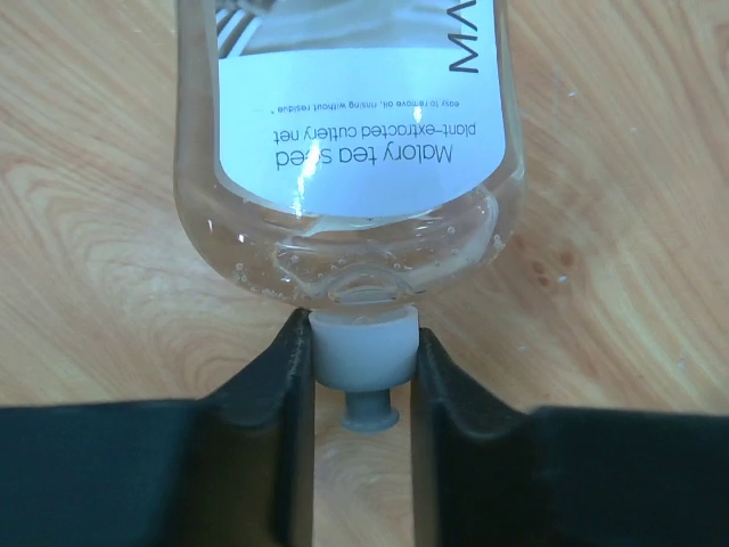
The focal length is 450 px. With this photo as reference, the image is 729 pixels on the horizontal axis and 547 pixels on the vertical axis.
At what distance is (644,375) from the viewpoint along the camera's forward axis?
16.7 cm

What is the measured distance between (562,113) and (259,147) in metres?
0.109

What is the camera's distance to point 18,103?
0.136m

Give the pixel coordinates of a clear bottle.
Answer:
(353, 114)

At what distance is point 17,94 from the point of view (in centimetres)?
13.6

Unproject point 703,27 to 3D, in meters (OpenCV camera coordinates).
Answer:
(0.114, -0.086, 0.151)

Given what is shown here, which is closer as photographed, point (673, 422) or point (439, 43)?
point (673, 422)

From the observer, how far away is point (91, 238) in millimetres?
143

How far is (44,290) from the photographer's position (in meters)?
0.144

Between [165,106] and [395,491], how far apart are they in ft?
0.508

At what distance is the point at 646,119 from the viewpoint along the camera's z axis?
0.154m

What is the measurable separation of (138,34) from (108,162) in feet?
0.133

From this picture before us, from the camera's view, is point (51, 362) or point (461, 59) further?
point (51, 362)

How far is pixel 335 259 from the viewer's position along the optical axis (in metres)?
0.103

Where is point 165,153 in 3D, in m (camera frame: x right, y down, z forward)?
(-0.066, -0.040, 0.142)

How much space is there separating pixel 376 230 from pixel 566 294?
94 millimetres

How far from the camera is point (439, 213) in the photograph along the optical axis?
99 mm

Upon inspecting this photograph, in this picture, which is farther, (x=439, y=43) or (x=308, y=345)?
(x=308, y=345)
